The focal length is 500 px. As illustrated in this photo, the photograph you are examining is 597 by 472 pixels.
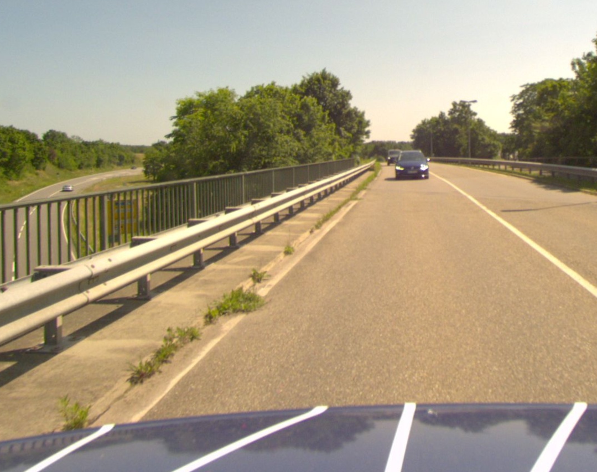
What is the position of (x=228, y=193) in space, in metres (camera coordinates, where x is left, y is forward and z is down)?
(1.32, 10.77, -0.89)

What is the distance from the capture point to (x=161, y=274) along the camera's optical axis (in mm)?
5474

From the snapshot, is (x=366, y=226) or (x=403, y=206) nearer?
(x=366, y=226)

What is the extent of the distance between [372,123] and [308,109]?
121ft

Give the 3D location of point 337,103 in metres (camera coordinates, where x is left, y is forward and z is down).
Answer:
(-3.38, 42.10, -11.12)

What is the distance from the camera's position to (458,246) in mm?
8262

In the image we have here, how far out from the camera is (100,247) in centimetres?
672

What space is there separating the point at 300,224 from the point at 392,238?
107 inches

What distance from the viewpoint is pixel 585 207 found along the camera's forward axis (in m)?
11.9

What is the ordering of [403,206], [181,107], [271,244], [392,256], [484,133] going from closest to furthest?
[392,256] → [271,244] → [403,206] → [181,107] → [484,133]

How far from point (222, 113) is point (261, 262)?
889 inches

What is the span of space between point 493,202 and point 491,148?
5316 centimetres

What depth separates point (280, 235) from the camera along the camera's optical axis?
10184 mm

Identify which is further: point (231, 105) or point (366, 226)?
point (231, 105)

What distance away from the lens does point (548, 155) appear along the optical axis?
117 feet

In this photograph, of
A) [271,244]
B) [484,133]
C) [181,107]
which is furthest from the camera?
[484,133]

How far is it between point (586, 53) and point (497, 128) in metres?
35.8

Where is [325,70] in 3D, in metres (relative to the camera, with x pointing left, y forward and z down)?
(-2.41, 42.46, -14.15)

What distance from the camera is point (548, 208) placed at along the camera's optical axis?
39.6 ft

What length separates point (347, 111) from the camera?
41.6 meters

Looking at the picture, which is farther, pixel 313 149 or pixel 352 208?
pixel 313 149

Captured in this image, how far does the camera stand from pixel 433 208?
13.6 m

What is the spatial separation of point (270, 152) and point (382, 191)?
1134 cm
